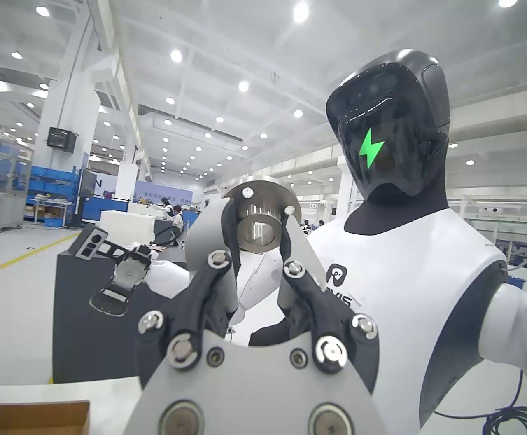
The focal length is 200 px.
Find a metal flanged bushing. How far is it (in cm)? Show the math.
Location: (262, 199)
Endpoints: (253, 176), (276, 247)
Size in pixels = √((276 - 253)² + (247 - 176)²) = 75 px
Real size ≈ 5.0 cm
Depth = focal length × real size / size in pixels = 200 × 5.0 / 75 = 13.3 cm
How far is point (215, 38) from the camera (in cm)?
371.9
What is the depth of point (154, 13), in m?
3.35
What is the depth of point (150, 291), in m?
1.11
